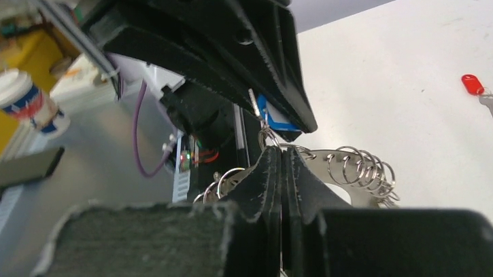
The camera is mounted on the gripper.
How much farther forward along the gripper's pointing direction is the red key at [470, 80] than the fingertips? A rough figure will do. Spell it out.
twenty-six centimetres

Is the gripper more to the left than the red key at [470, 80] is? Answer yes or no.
yes

